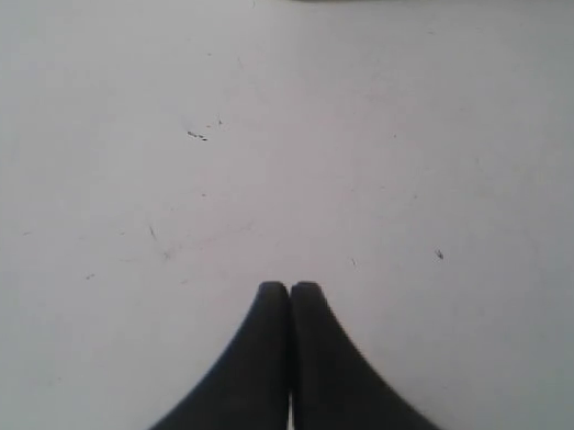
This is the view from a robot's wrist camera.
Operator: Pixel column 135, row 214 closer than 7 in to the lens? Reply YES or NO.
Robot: NO.
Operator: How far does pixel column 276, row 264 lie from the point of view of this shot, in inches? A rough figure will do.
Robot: It's about 10 in away.
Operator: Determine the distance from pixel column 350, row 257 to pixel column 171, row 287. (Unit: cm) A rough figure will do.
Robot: Close to 8 cm.
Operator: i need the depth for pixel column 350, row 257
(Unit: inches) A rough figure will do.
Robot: Its depth is about 10 in.
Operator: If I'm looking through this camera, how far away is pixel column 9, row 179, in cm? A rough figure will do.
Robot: Somewhere near 29 cm.
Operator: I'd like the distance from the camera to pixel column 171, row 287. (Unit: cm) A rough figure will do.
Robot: The camera is 25 cm from pixel column 171, row 287.
